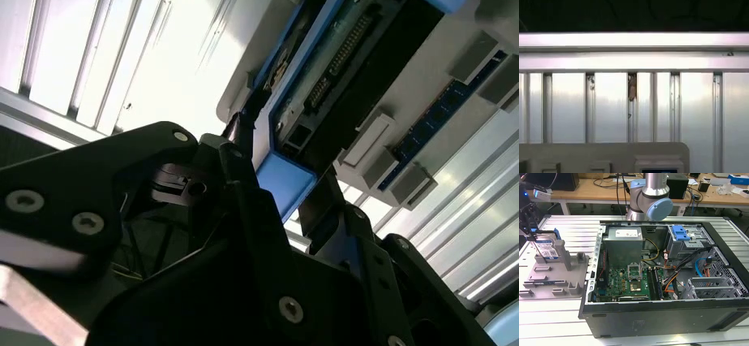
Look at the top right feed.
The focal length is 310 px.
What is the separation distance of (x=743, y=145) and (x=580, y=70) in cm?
16.9

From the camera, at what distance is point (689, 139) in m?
0.28

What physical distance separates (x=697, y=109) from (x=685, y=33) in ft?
0.24

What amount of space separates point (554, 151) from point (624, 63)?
0.338 feet

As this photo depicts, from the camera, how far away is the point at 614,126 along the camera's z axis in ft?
0.94

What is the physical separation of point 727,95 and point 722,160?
0.06 metres

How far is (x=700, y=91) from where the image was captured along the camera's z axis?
0.29 m

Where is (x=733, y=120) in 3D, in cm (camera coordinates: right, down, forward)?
(9.4, 3.2, 28.1)

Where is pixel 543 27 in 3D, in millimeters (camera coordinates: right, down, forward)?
(-333, -216, 1189)

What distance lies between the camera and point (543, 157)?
277 millimetres

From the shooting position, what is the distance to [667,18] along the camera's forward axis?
1154mm

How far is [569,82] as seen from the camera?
0.965ft

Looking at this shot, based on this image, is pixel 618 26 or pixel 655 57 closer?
pixel 655 57

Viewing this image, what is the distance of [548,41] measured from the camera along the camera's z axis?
0.30 metres

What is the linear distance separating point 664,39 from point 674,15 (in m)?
0.90

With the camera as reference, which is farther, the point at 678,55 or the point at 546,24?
the point at 546,24

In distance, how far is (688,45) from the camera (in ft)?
0.95

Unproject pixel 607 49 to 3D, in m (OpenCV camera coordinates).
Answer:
(-0.025, -0.034, 0.295)

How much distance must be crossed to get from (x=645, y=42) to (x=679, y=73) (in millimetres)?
43

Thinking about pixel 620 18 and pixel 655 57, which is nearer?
pixel 655 57

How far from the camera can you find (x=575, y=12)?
1.19m
